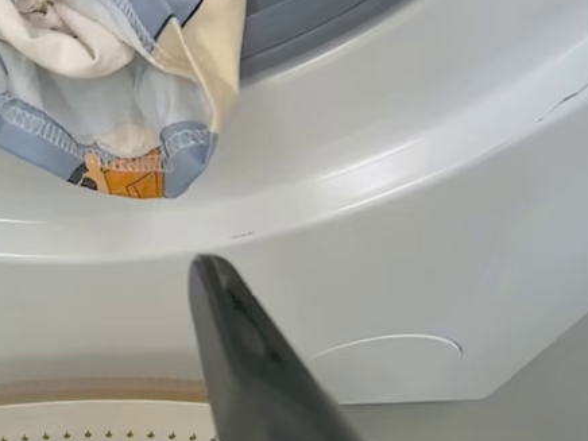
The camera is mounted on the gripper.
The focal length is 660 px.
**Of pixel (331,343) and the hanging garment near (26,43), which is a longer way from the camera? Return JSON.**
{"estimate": "pixel (331,343)"}

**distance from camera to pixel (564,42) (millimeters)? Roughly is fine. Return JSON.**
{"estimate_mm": 269}

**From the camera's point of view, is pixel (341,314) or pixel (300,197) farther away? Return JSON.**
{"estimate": "pixel (341,314)"}

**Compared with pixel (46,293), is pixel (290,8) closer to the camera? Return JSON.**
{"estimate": true}

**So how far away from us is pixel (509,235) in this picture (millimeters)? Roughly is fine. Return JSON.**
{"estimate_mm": 354}

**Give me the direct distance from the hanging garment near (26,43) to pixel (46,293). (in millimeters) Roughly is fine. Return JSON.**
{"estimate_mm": 159}

